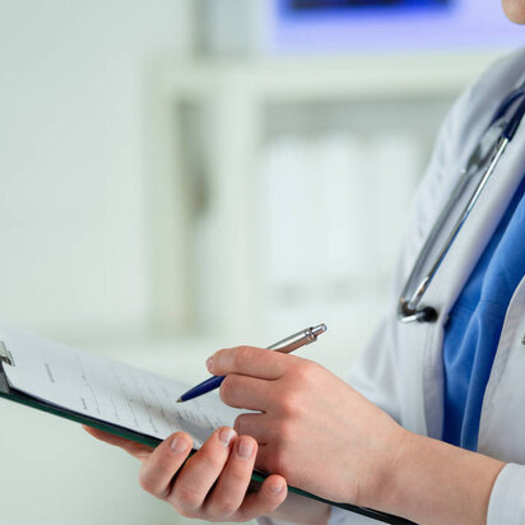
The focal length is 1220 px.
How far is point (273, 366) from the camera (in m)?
0.895
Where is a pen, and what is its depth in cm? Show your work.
Pixel: (275, 347)
Edge pixels: (176, 402), (325, 325)
Apparent span = √((325 - 176)² + (402 - 325)²) = 168 px
Actual span ≈ 12.7 cm
Distance from the camera = focal length · actual span / apparent span = 1220 · 12.7 / 168 = 92.2 cm
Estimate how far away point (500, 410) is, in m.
0.913
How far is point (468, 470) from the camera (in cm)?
86.8
